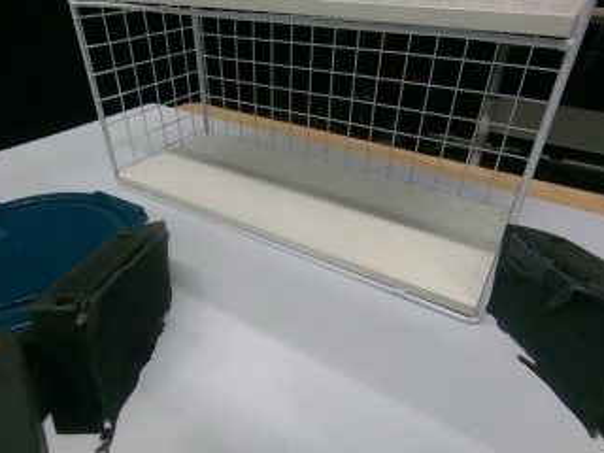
Which one's nearer, pixel (214, 184) or pixel (342, 431)?
Answer: Pixel (342, 431).
Depth estimate for pixel (270, 138), please.
Answer: ~55.5 cm.
Give me the direct distance from pixel (342, 431) to pixel (270, 138).
Answer: ~40.6 cm.
Which is at less depth: pixel (336, 382) or pixel (138, 289)?
Answer: Pixel (138, 289).
Along the viewing direction, how far away is pixel (261, 370)?
Answer: ~26.0 cm.
